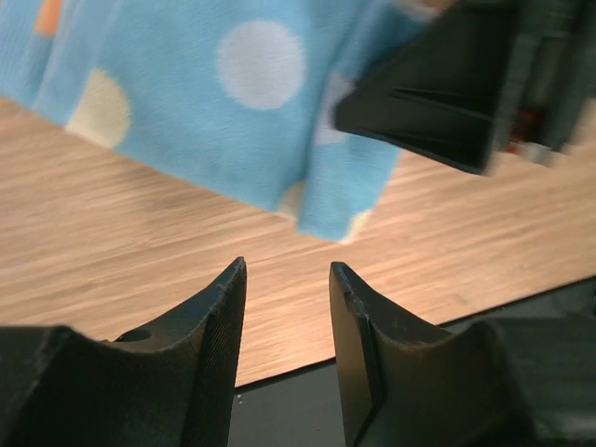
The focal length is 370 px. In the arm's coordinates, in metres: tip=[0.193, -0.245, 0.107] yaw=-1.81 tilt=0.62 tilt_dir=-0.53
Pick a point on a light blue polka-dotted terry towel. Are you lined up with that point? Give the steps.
Light blue polka-dotted terry towel: at (216, 92)
Spot straight below the gripper: (262, 213)
Offset right in the picture ≈ -0.026 m
Offset up in the picture ≈ 0.072 m
Picture right, in the arm's axes = (cos(yaw), sin(yaw)) = (cos(-1.81), sin(-1.81)) = (-0.237, -0.972)
Picture up, in the arm's axes = (-sin(yaw), cos(yaw)) = (0.972, -0.237)
Move = offset right × picture right + offset up × picture up = -0.026 × (-0.237, -0.972) + 0.072 × (0.972, -0.237) = (0.076, 0.008) m
Goal = tip + move = (0.193, -0.245) + (0.076, 0.008) = (0.269, -0.237) m
Distance to move = √(0.076² + 0.008²) = 0.076 m
Lined up (within 0.02 m)? 0.076 ≥ 0.02, so no
